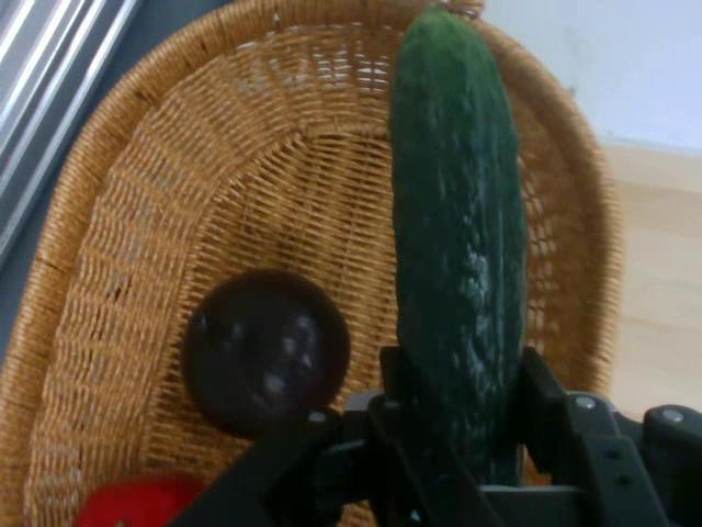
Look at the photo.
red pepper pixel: (x=137, y=503)
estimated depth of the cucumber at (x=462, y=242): 152 millimeters
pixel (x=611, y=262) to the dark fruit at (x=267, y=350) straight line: 152 millimeters
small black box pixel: not found
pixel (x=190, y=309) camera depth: 370 millimeters
